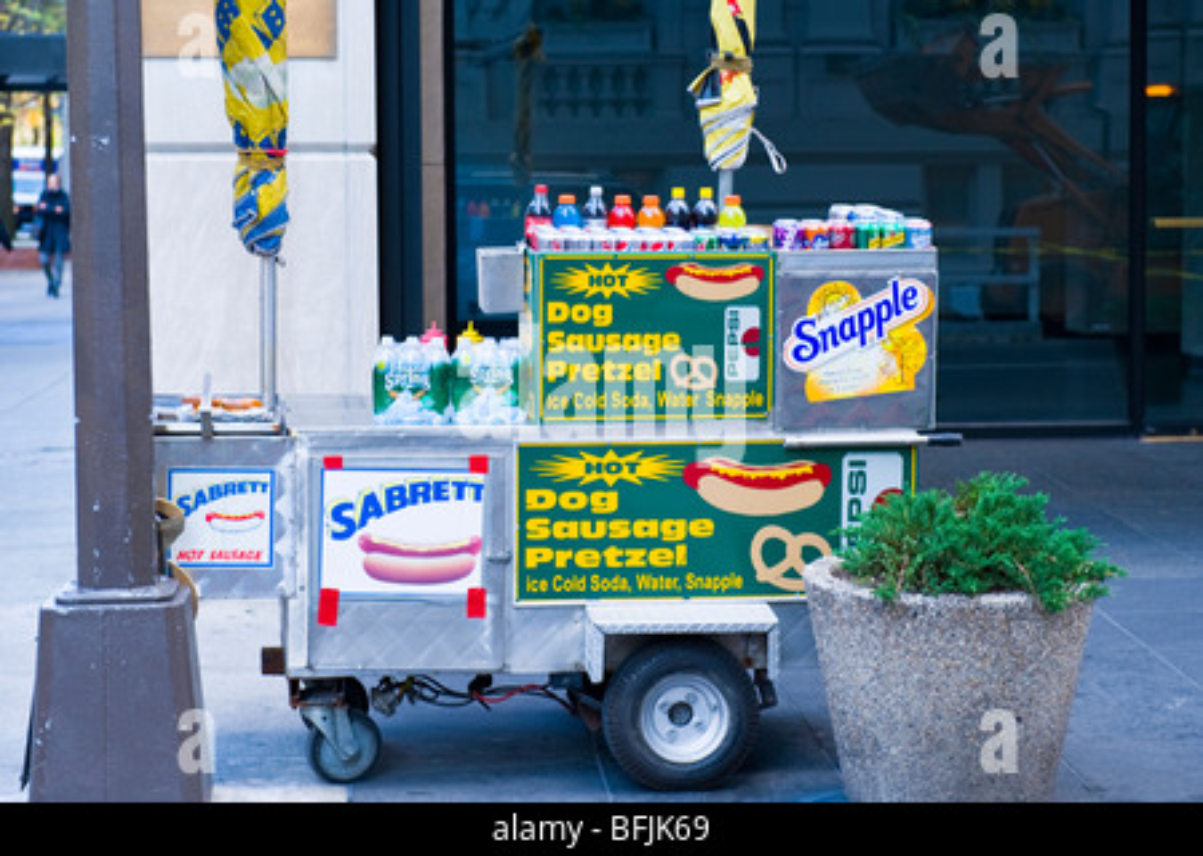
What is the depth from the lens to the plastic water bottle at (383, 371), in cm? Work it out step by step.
Edge pixels: (384, 335), (378, 418)
Real span parallel to the image plane: about 28.5 cm
Span in pixels = sqrt((384 - 378)^2 + (418 - 335)^2) = 83 px
Focal length: about 1980 px
Distance = focal length * real span / span in pixels = 1980 * 28.5 / 83 = 679.9 cm
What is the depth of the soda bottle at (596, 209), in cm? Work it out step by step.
Edge pixels: (594, 184), (595, 227)
Real span parallel to the image plane: about 15.9 cm
Span in pixels = sqrt((595 - 594)^2 + (227 - 184)^2) = 43 px
Distance = focal length * real span / span in pixels = 1980 * 15.9 / 43 = 732.1 cm
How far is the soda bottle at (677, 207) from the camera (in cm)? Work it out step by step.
Edge pixels: (677, 186), (677, 227)
Real span parallel to the image plane: about 15.2 cm
Span in pixels = 227 - 186 = 41 px
Distance = focal length * real span / span in pixels = 1980 * 15.2 / 41 = 734.0 cm
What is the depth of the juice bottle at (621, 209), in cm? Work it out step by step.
Edge pixels: (621, 193), (621, 228)
Real span parallel to the image plane: about 12.7 cm
Span in pixels = 228 - 193 = 35 px
Distance = focal length * real span / span in pixels = 1980 * 12.7 / 35 = 718.5 cm
